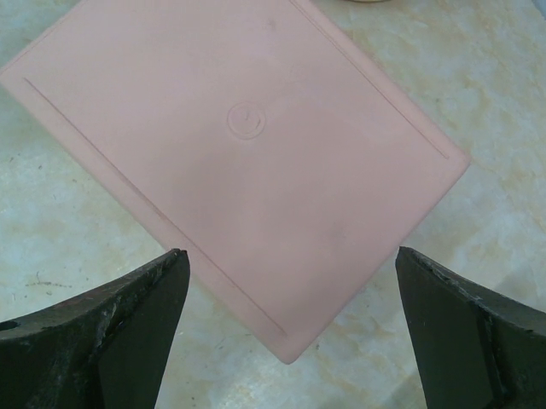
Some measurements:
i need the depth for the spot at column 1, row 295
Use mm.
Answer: 295
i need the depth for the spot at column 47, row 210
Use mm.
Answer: 312
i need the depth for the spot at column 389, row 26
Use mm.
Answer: 396
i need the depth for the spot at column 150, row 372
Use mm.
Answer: 113
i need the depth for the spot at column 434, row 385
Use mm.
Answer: 106
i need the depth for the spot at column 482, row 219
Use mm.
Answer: 363
